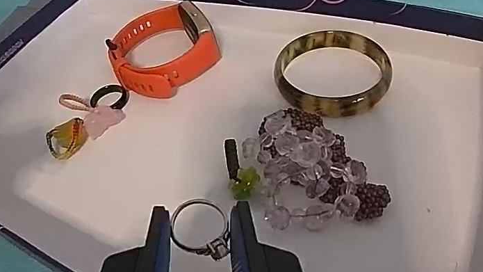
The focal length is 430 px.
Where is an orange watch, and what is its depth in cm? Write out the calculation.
Position in the image: (160, 80)
Opposite edges: (119, 82), (206, 18)
Span in the image = sqrt((206 - 119)^2 + (82 - 18)^2) = 108 px
True span ≈ 6.0 cm
Distance from the camera = focal length * true span / span in the image = 430 * 6.0 / 108 = 23.9 cm
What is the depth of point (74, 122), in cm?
21.6
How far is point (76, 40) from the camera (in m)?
0.30
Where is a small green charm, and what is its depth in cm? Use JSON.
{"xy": [242, 186], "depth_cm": 16.9}
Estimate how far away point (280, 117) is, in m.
0.20
